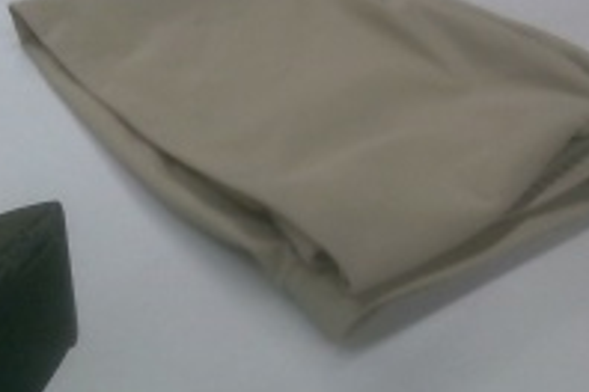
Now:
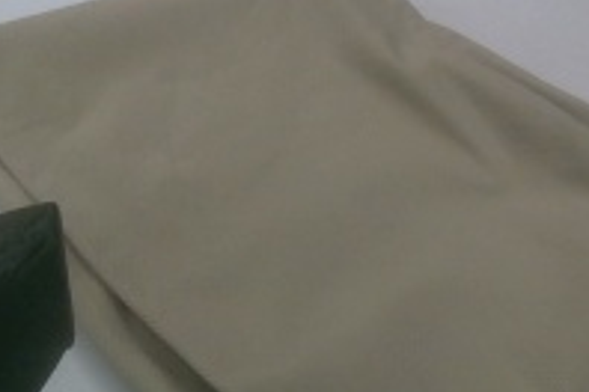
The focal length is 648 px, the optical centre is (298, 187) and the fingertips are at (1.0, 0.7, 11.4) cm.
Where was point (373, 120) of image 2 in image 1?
[362, 45]
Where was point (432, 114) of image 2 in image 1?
[409, 39]
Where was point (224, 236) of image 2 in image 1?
[243, 117]
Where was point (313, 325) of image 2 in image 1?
[308, 163]
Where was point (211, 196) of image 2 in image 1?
[234, 94]
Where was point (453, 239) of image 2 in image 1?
[418, 117]
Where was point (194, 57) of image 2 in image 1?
[223, 7]
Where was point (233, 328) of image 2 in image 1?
[249, 166]
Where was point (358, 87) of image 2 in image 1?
[351, 24]
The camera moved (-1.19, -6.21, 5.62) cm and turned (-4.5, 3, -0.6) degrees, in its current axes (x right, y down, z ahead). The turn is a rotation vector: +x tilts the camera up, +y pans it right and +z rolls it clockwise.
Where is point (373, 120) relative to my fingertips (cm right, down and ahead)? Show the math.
Same point in image 1: (362, 45)
Lens distortion: small
Corrected for the turn = (362, 45) rotated by (4.5, -3, 0.6) degrees = (331, -8)
Parallax in y = -8 - 120 = -128 px
Pixels from centre = -8 - 187 = -195 px
Depth = (focal length · move down - pixels from centre · move ahead) / parallax = (648 · (-6.21) - (-195) · 5.62) / (-128) = (-4024.08 - (-1095.9)) / (-128) = -2928.18 / (-128) = 22.9 cm
Right of the camera = (x - centre x) · depth / focal length = (373 - 298) · 22.9 / 648 = 2.7 cm
Down from the camera = (y - centre y) · depth / focal length = (120 - 187) · 22.9 / 648 = -2.4 cm
Offset = (right, down, depth) - fingertips = (2.7, -2.4, 22.9) - (1.0, 0.7, 11.4) = (1.7, -3.1, 11.5) cm
Between the fingers? no
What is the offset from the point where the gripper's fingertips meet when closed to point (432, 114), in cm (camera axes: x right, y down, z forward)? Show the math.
Same point in image 1: (409, 39)
Lens distortion: small
Corrected for the turn = (409, 39) rotated by (4.5, -3, 0.6) degrees = (378, -13)
Parallax in y = -13 - 114 = -127 px
Pixels from centre = -13 - 187 = -200 px
Depth = (focal length · move down - pixels from centre · move ahead) / parallax = (648 · (-6.21) - (-200) · 5.62) / (-127) = (-4024.08 - (-1124)) / (-127) = -2900.08 / (-127) = 22.8 cm
Right of the camera = (x - centre x) · depth / focal length = (432 - 298) · 22.8 / 648 = 4.7 cm
Down from the camera = (y - centre y) · depth / focal length = (114 - 187) · 22.8 / 648 = -2.6 cm
Offset = (right, down, depth) - fingertips = (4.7, -2.6, 22.8) - (1.0, 0.7, 11.4) = (3.7, -3.3, 11.4) cm
Between the fingers? no
